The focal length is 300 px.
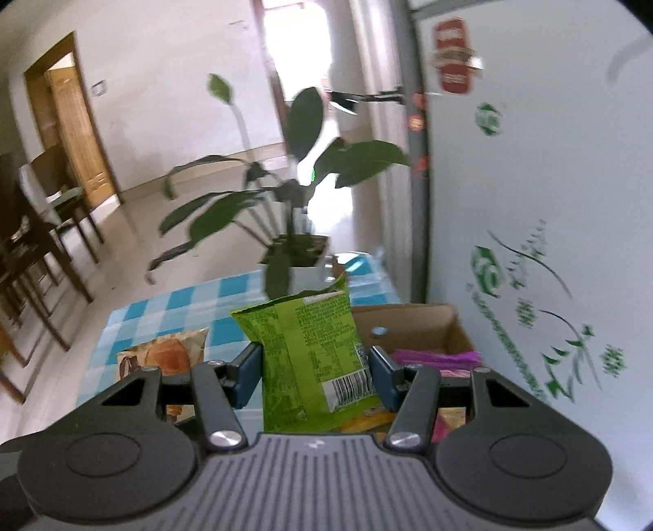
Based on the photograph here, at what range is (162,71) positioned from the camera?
6.074 ft

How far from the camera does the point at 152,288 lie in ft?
3.780

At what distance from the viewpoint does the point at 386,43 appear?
33.3 cm

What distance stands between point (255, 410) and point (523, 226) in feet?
1.127

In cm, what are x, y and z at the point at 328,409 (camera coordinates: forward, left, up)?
(12.8, -0.5, -5.8)

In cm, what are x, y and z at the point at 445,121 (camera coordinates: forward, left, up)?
(31.7, -16.1, 19.9)

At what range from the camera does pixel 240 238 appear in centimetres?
136.5

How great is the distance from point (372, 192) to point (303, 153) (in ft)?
0.604

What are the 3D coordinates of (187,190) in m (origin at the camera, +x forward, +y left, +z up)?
(2.184, 1.020, 0.717)

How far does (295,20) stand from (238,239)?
6.618 feet

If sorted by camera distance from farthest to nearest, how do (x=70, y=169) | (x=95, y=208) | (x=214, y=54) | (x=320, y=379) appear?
(x=95, y=208) → (x=214, y=54) → (x=70, y=169) → (x=320, y=379)

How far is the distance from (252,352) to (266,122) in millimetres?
2583

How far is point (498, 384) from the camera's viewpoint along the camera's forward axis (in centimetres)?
7.3

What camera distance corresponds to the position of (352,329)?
0.472 feet

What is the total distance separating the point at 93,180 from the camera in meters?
2.675

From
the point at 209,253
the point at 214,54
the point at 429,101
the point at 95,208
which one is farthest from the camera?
the point at 95,208

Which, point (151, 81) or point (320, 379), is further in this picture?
point (151, 81)

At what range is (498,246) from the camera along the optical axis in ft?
0.901

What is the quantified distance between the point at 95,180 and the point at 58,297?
2.210 metres

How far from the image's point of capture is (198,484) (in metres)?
0.041

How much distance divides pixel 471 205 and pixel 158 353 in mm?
346

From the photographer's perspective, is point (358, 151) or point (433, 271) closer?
point (358, 151)

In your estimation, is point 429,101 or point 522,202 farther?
point 429,101
